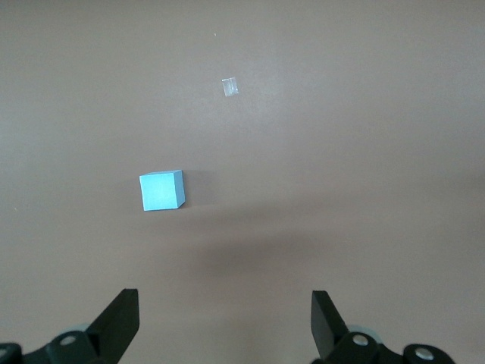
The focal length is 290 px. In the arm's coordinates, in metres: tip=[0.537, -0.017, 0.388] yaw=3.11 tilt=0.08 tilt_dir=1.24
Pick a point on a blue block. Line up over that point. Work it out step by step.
Blue block: pixel (162, 187)
Where the gripper would land: (244, 183)
Gap right in the image ≈ -0.139 m
Gap up in the image ≈ 0.004 m
Image right, in the arm's axes = (cos(yaw), sin(yaw)) = (cos(3.11), sin(3.11)) = (-1.000, 0.032)
Image up, in the arm's axes = (-sin(yaw), cos(yaw)) = (-0.032, -1.000)
Move = gap right × image right + gap up × image up = -0.139 × (-1.000, 0.032) + 0.004 × (-0.032, -1.000) = (0.139, -0.008) m
Target = tip + move = (0.537, -0.017) + (0.139, -0.008) = (0.676, -0.025) m
Length of the move = √(0.139² + (-0.008)²) = 0.139 m
Already lined up (within 0.02 m)? 0.139 ≥ 0.02, so no
